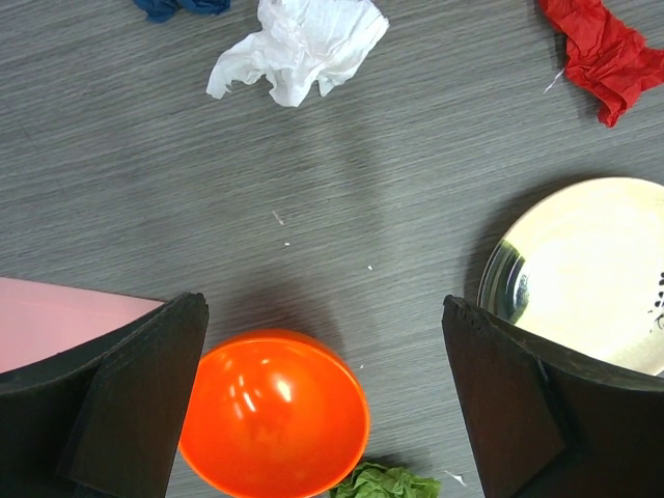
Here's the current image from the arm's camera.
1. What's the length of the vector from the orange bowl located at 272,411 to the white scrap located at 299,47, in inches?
~8.4 in
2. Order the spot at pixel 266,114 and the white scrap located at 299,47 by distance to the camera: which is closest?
the white scrap located at 299,47
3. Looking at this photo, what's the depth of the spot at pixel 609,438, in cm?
Depth: 6.1 cm.
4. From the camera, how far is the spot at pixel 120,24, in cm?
Approximately 22.3 cm.
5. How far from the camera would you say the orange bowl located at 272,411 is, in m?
Looks like 0.259 m.
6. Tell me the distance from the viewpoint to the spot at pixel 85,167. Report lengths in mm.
Maybe 244 mm.
